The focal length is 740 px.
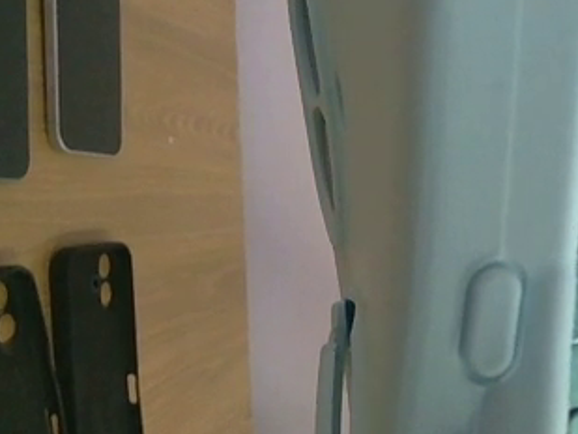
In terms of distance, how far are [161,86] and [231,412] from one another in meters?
0.304

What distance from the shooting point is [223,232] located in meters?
0.676

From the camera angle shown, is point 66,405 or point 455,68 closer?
point 455,68

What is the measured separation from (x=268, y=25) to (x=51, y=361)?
0.480 meters

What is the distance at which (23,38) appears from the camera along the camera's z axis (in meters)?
0.388

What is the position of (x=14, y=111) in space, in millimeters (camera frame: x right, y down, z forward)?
(-136, -52, 380)

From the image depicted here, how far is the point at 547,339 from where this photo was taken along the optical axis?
0.051m

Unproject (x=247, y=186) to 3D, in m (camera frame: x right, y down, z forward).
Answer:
(-0.042, -0.032, 0.788)

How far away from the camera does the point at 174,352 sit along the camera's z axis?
57.0 cm

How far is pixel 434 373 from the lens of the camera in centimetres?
5.2

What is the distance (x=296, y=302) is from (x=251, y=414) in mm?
126

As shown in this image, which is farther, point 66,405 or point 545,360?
point 66,405

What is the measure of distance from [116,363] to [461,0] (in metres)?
0.454

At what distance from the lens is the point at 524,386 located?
5.1 centimetres

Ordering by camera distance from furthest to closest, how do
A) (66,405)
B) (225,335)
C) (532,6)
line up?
(225,335)
(66,405)
(532,6)

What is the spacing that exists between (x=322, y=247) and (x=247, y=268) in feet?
0.278

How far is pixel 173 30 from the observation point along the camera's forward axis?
1.908 feet

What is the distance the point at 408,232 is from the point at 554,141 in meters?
0.012

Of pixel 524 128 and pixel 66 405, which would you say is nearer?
pixel 524 128

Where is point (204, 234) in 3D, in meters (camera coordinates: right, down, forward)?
(-0.070, 0.016, 0.632)

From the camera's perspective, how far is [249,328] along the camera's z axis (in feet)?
2.609

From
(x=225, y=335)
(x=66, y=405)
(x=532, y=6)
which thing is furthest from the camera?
(x=225, y=335)

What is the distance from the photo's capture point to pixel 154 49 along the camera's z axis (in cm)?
55.2
